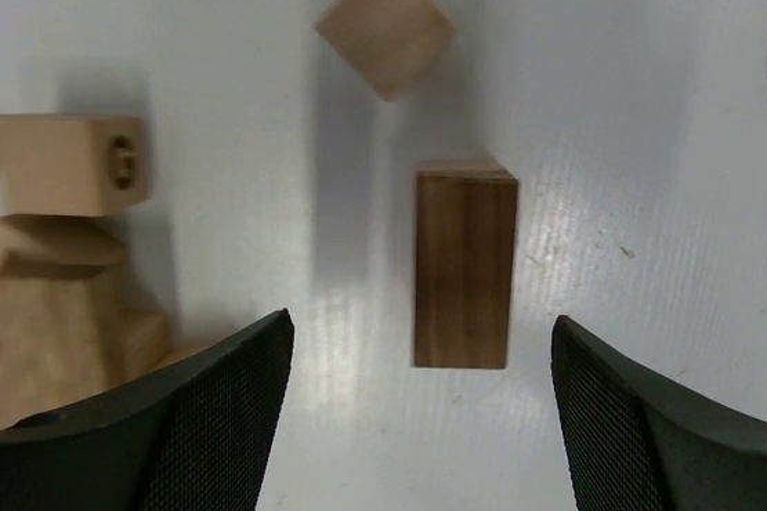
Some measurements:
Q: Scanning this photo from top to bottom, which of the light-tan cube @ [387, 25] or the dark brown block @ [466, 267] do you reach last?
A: the dark brown block
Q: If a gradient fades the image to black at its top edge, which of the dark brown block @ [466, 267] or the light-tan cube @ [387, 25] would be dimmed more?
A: the light-tan cube
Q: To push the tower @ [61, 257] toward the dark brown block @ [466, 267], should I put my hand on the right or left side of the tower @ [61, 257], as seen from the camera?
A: left
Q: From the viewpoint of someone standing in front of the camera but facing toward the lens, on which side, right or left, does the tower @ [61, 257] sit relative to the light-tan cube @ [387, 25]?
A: right
